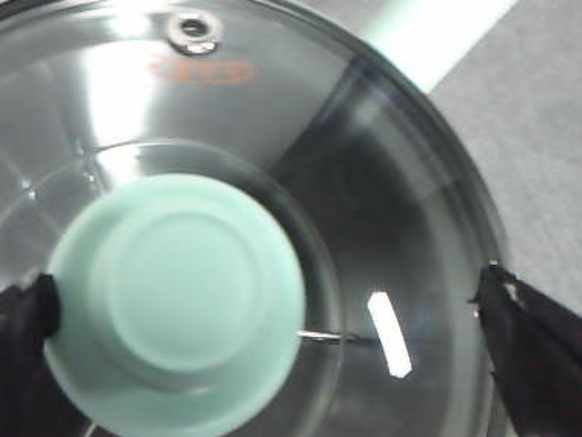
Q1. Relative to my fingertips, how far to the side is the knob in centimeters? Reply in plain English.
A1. Should be 1.6 cm left.

